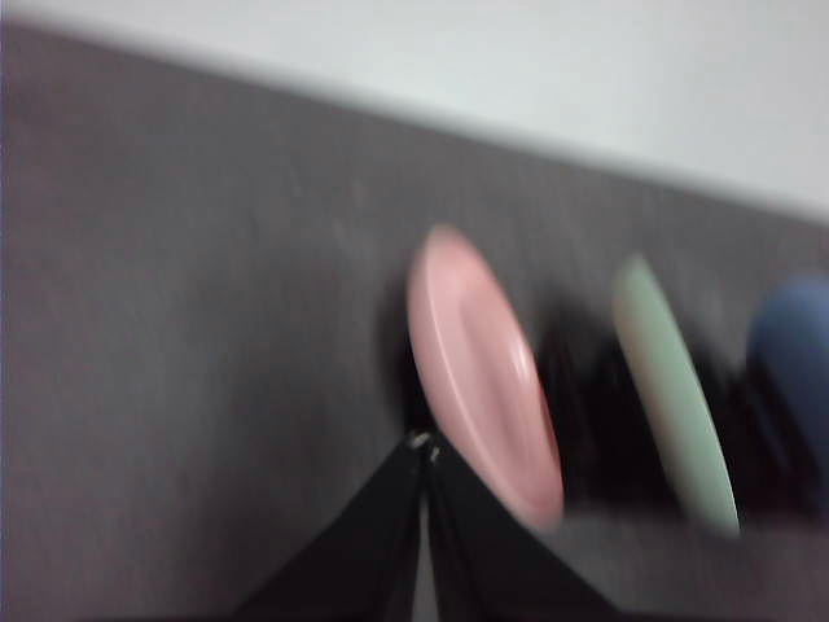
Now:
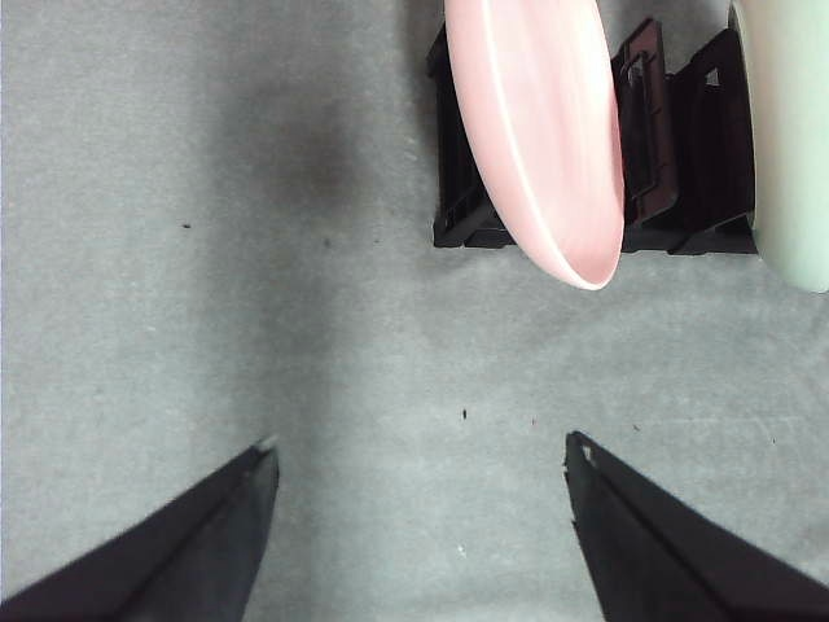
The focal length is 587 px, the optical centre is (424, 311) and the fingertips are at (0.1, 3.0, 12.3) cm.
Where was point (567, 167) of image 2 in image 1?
[509, 431]
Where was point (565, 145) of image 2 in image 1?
[505, 417]
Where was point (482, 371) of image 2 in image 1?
out of view
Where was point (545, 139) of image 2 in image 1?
[488, 408]
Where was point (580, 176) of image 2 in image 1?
[520, 440]
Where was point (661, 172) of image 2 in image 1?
[583, 439]
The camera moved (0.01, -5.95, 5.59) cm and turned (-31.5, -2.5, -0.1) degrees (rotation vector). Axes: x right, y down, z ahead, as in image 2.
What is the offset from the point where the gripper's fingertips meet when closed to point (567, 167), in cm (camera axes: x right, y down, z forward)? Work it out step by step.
Match in image 1: (509, 431)
Lens distortion: small
Without the rotation = (509, 431) rotated by (31.5, 2.5, 0.1) degrees = (540, 98)
Parallax in y = 98 - 167 = -69 px
Pixels from centre = 98 - 311 = -213 px
Depth = (focal length · move down - pixels from centre · move ahead) / parallax = (587 · (-5.95) - (-213) · 5.59) / (-69) = (-3492.65 - (-1190.67)) / (-69) = -2301.98 / (-69) = 33.4 cm
Right of the camera = (x - centre x) · depth / focal length = (567 - 424) · 33.4 / 587 = 8.1 cm
Down from the camera = (y - centre y) · depth / focal length = (167 - 311) · 33.4 / 587 = -8.2 cm
From the fingertips = (right, down, depth) - fingertips = (8.1, -8.2, 33.4) - (0.1, 3.0, 12.3) = (8.0, -11.2, 21.1) cm
Is that point where the fingertips would close? no
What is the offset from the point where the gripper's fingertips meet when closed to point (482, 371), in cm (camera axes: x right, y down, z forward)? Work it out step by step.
Match in image 1: out of view, so can't triangulate
Depth ≈ 34.3 cm
Right of the camera = (x - centre x) · depth / focal length = (482 - 424) · 34.3 / 587 = 3.4 cm
Down from the camera = (y - centre y) · depth / focal length = (371 - 311) · 34.3 / 587 = 3.5 cm
From the fingertips = (right, down, depth) - fingertips = (3.4, 3.5, 34.3) - (0.1, 3.0, 12.3) = (3.3, 0.5, 22.0) cm
Is that point where the fingertips would close? no
